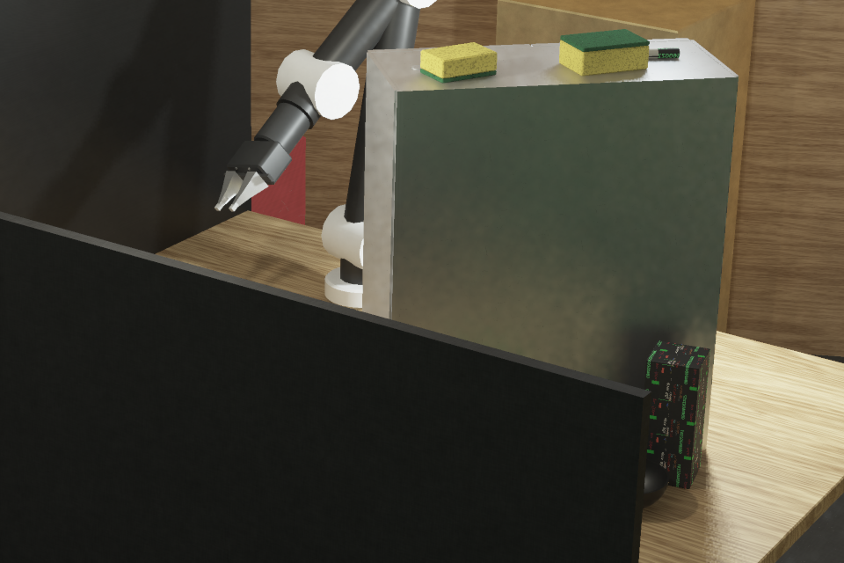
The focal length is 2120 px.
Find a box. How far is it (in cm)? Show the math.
Position in the image: (677, 408)
Endpoints: (668, 472), (679, 344)
Apparent span = sqrt((679 - 668)**2 + (472 - 344)**2) = 128 px
True span ~ 18.5 cm
Depth = focal length * true span / apparent span = 2120 * 18.5 / 128 = 306.4 cm
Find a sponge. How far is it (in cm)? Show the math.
Position in the image: (604, 52)
Endpoints: (559, 56), (648, 48)
Apparent span = sqrt((648 - 559)**2 + (56 - 48)**2) = 89 px
True span ~ 12.2 cm
Depth = focal length * true span / apparent span = 2120 * 12.2 / 89 = 290.6 cm
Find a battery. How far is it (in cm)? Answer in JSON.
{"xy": [664, 53], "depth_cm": 298.9}
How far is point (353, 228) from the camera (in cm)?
356.5
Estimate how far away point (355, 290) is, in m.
3.584
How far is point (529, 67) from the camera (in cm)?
293.8
